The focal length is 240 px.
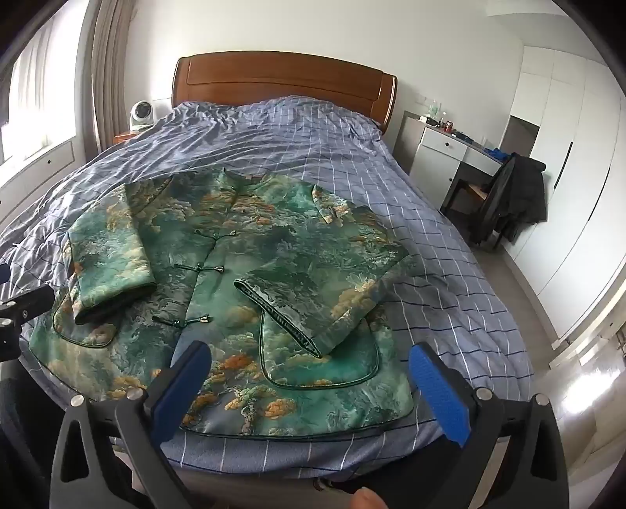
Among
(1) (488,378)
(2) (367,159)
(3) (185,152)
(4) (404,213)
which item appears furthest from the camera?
(2) (367,159)

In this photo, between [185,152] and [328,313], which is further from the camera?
[185,152]

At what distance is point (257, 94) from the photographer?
1.46 meters

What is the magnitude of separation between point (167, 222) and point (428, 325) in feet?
1.69

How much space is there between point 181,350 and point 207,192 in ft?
1.35

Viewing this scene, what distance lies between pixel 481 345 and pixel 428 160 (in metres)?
1.67

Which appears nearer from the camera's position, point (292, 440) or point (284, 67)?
point (292, 440)

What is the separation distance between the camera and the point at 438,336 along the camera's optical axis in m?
0.34

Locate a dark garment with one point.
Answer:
[517, 196]

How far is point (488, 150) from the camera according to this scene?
167.2 centimetres

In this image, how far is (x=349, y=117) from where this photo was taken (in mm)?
1382

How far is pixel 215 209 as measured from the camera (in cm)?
47.8

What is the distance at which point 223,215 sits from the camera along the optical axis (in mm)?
470

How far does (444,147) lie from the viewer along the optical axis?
1.43 m

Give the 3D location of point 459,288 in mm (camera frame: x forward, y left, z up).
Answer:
(427, -311, -36)

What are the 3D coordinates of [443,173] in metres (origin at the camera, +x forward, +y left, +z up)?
(1.590, -1.072, 0.775)

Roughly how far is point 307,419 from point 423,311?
267mm

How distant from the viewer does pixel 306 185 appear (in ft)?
1.87
